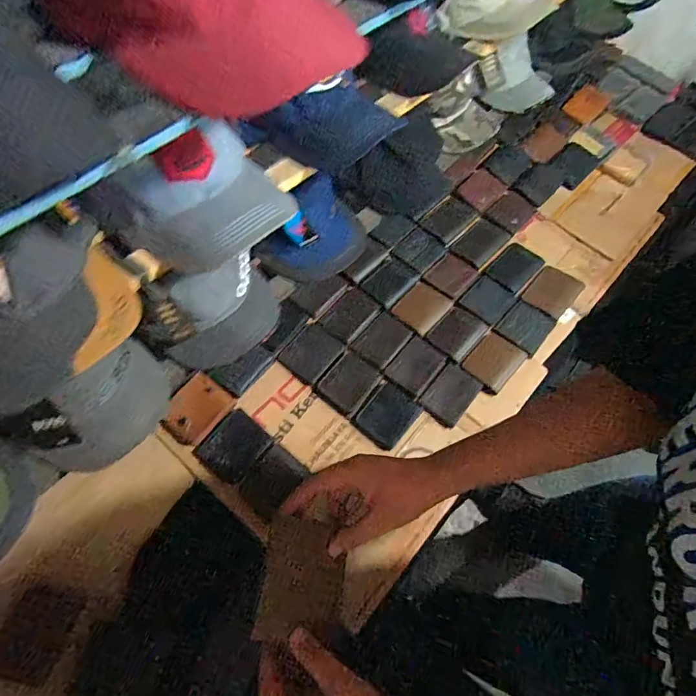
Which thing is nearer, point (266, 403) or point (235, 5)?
point (235, 5)

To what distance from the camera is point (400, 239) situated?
990mm

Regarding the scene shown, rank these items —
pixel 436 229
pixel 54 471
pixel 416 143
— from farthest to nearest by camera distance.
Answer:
pixel 436 229
pixel 416 143
pixel 54 471

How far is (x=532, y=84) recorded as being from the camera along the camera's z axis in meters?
0.943

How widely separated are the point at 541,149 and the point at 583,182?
14.3 centimetres

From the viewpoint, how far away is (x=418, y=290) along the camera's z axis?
96.0 centimetres

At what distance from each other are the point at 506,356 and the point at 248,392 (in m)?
0.530

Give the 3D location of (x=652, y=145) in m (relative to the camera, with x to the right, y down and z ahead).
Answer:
(0.861, -0.574, 1.239)

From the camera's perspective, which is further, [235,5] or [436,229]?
[436,229]

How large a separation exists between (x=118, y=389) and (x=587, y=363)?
2.854 ft

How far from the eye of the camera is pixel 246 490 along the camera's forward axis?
0.762m

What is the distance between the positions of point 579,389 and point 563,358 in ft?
0.248

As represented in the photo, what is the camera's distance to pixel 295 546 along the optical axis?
2.400ft

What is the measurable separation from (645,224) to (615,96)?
0.420 metres

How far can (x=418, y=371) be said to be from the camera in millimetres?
877

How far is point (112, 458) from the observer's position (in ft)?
1.863

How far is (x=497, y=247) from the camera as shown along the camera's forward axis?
1.051 metres

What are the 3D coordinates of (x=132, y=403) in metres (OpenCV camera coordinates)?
(-0.289, 0.075, 0.586)

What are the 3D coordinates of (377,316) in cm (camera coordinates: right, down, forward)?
(6.3, -6.7, 93.8)

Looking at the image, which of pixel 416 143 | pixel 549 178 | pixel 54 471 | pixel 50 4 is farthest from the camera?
pixel 549 178

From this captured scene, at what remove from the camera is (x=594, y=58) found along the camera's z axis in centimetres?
117.2

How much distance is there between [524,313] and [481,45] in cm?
51.4

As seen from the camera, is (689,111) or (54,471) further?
(689,111)
